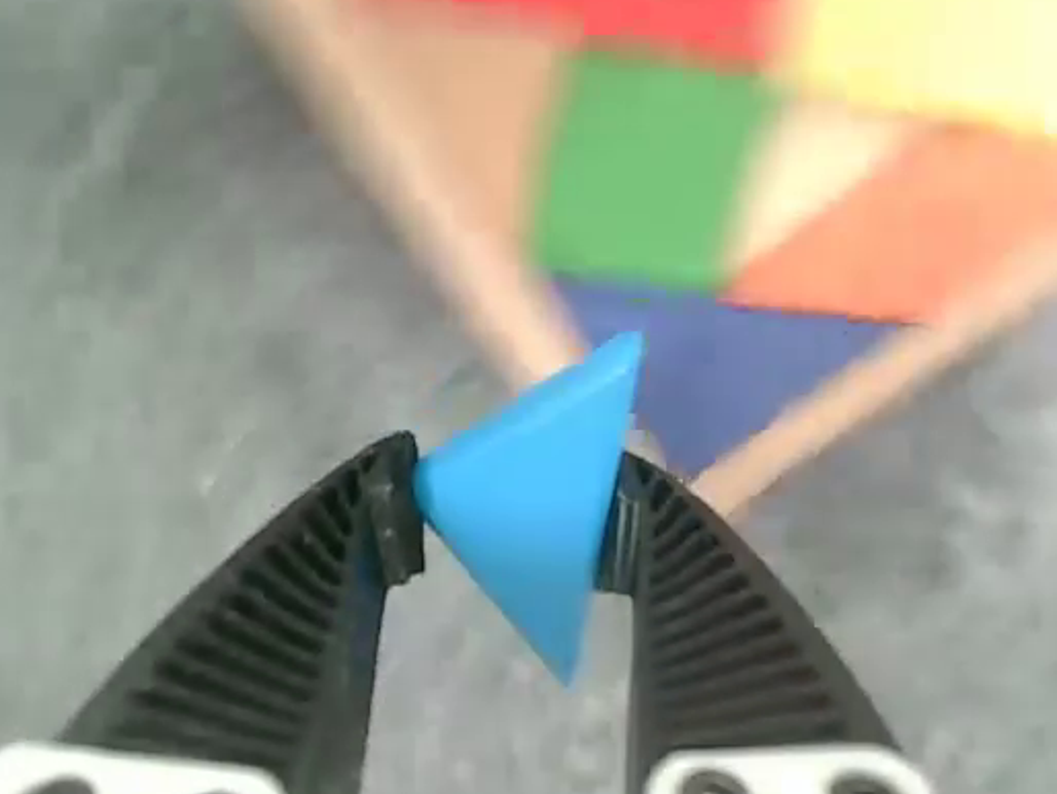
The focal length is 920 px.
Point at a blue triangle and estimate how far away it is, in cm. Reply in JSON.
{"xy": [537, 504], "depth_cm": 12.0}
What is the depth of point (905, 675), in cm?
19.0
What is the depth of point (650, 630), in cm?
9.5
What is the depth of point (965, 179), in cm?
15.9
